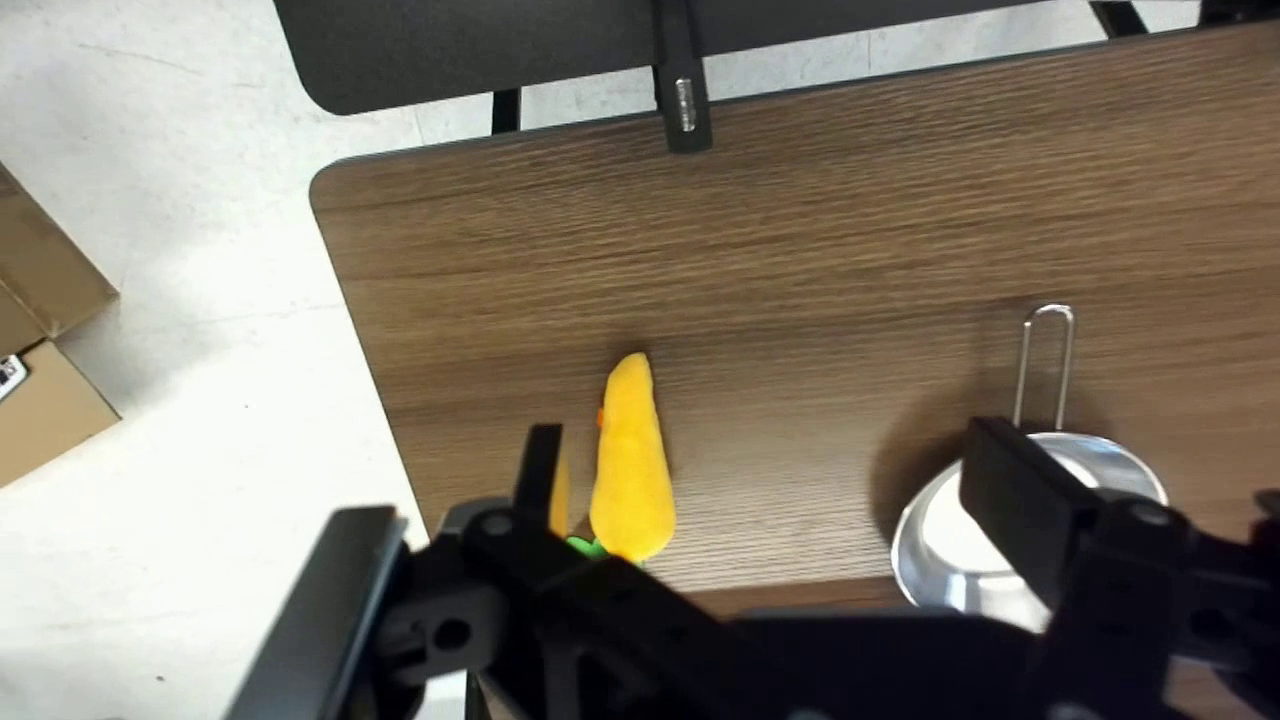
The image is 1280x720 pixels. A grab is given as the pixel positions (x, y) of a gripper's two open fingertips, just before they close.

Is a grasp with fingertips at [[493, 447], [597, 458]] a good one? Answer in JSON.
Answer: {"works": false, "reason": "finger_hits_object"}

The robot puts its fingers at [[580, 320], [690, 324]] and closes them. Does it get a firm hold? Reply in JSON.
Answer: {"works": false, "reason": "misses"}

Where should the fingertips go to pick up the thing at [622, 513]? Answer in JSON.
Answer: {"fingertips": [[578, 444], [687, 443]]}

